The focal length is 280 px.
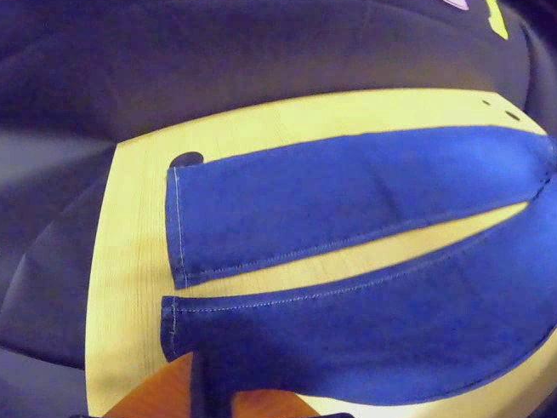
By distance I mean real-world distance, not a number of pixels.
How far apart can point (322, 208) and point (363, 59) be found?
355 millimetres

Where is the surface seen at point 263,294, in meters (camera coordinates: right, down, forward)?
(-0.012, 0.091, 0.245)

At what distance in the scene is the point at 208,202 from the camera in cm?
33.0

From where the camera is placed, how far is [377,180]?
340 millimetres

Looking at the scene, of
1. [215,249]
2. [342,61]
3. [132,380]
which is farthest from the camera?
[342,61]

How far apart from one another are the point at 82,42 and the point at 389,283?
0.49m

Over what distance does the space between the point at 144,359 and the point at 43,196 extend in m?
0.44

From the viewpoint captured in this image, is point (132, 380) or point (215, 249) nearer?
point (132, 380)

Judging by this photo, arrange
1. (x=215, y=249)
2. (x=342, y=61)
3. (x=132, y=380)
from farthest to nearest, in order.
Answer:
(x=342, y=61) → (x=215, y=249) → (x=132, y=380)

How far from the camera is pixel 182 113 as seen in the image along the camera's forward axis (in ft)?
1.45

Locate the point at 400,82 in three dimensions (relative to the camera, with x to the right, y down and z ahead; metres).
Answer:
(0.289, -0.316, 0.504)

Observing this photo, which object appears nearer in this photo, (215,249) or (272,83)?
(215,249)

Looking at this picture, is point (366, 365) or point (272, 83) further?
point (272, 83)

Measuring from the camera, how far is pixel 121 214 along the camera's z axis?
333 mm

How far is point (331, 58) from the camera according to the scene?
1.345 feet

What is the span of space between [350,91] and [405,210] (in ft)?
1.13

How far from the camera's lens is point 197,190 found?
34.5cm

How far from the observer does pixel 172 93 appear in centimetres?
39.1

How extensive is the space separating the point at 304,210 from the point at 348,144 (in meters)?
0.16

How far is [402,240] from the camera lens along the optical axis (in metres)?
0.28

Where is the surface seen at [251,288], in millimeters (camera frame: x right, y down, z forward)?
(-24, 86, 250)

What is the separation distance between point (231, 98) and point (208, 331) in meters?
0.42

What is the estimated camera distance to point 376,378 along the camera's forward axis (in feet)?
0.59
